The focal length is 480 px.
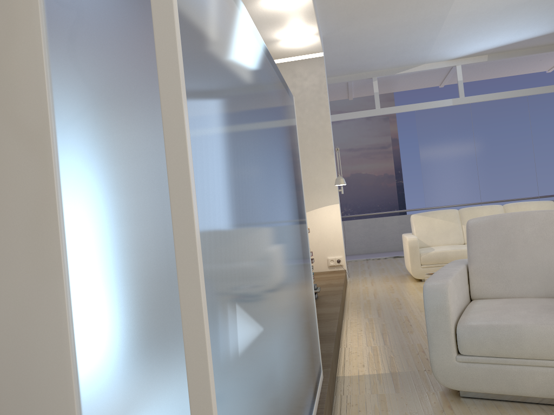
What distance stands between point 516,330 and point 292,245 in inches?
47.3

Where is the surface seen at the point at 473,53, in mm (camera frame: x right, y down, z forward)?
(3544, -2784, 8646)

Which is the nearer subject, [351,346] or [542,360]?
[542,360]

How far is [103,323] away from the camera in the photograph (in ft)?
2.48

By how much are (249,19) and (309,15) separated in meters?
4.45

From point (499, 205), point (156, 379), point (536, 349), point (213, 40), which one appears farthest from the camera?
point (499, 205)

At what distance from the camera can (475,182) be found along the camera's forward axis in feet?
29.1

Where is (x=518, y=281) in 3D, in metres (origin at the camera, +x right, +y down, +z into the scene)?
(1.35, 0.42, 2.68)

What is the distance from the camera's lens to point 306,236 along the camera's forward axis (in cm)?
228

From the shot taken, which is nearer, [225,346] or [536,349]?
[225,346]

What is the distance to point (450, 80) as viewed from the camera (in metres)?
10.1

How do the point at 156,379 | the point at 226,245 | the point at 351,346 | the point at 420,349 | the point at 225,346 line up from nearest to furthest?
the point at 156,379, the point at 225,346, the point at 226,245, the point at 420,349, the point at 351,346

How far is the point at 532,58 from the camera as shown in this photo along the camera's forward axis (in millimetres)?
9038

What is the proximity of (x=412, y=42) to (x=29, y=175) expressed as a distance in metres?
7.88

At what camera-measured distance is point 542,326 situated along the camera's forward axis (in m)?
2.15

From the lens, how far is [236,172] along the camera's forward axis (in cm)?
102

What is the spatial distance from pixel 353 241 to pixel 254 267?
9.40 m

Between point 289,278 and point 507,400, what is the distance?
1.40 metres

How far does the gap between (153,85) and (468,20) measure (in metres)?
7.45

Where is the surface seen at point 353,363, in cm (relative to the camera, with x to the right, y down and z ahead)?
(49, 99, 305)

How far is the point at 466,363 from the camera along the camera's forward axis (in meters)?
2.32

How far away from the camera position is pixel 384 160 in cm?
1584

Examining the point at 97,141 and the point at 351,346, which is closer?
the point at 97,141
